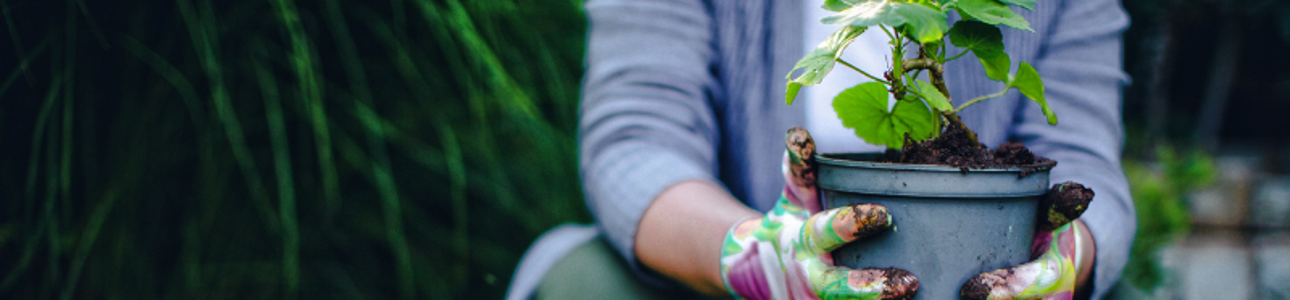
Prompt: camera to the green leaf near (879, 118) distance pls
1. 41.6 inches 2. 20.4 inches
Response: 2

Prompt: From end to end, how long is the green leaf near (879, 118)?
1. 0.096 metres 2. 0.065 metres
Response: 2

